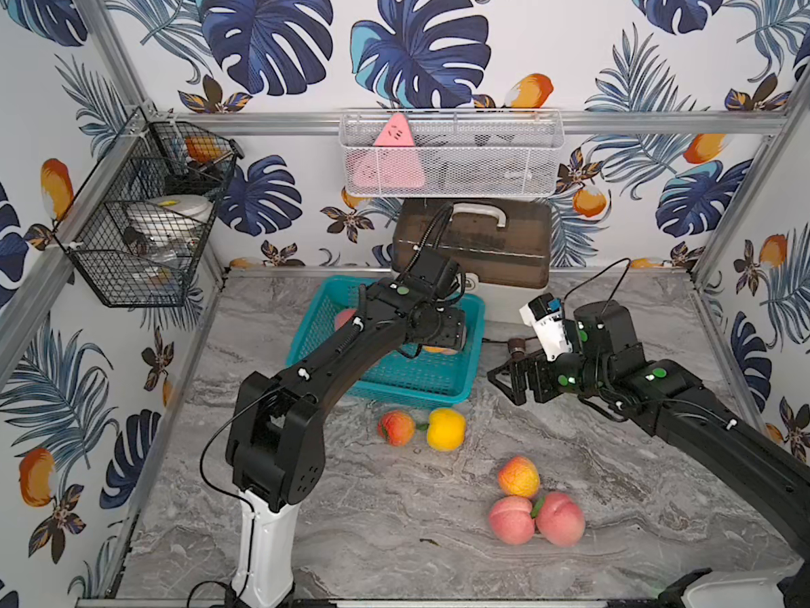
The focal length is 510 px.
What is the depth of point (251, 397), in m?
0.523
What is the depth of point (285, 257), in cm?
126.5
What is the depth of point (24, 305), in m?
0.649
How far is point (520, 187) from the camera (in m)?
0.929
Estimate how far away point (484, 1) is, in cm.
80.9
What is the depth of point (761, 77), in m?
0.905
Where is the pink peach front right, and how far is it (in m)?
(560, 520), 0.800 m
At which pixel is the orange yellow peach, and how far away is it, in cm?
(519, 476), 85.5 cm
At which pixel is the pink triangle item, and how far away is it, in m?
(393, 162), 0.905 m
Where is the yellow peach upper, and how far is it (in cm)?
(446, 429), 91.4 cm
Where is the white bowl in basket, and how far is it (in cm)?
(174, 223), 81.6 cm
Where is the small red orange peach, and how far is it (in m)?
(396, 427), 0.911 m
